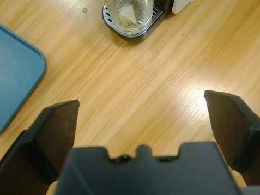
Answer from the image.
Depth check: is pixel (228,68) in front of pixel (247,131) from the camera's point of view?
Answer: no
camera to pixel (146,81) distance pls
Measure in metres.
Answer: 0.274
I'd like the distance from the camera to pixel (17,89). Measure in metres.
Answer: 0.285
